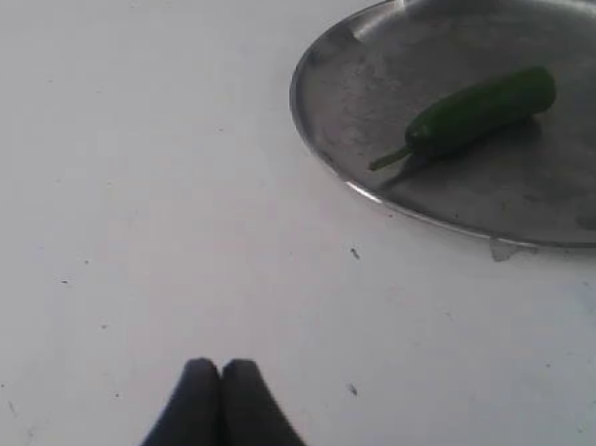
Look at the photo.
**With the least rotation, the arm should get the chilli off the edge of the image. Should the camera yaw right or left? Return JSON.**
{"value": "left"}

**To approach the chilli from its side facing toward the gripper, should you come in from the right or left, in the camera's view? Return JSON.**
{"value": "left"}

